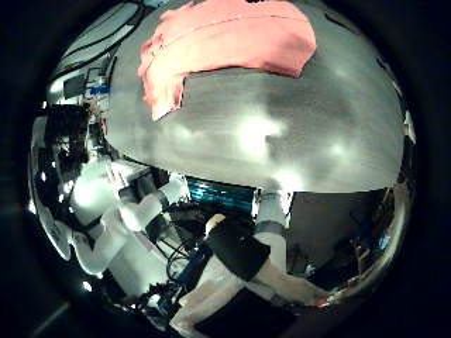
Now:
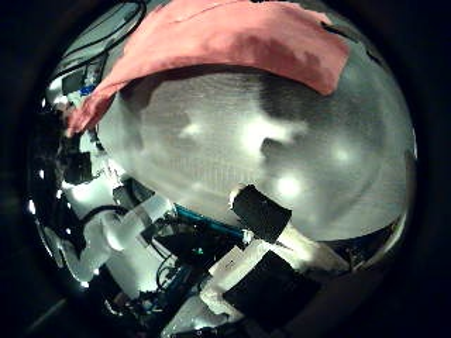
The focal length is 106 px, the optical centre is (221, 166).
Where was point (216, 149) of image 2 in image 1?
[233, 125]
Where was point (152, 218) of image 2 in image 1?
[169, 201]
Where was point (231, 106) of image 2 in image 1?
[242, 99]
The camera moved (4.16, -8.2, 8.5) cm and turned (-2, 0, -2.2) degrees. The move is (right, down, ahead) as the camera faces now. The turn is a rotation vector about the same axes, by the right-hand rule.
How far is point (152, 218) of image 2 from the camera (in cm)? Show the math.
In image 1: (169, 201)
Lens distortion: too large to triangulate
Depth ~ 36.0 cm
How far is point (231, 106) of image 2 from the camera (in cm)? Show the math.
In image 1: (242, 99)
Lens distortion: too large to triangulate
Depth ~ 12.7 cm
